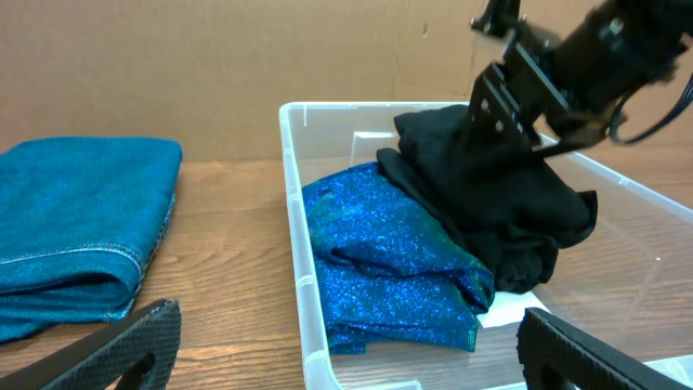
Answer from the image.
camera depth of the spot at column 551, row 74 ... 24.3 cm
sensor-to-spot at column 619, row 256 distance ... 30.2 cm
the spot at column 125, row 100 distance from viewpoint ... 51.9 cm
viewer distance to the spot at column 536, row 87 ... 23.4 cm
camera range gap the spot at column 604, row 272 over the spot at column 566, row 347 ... 24.1 cm
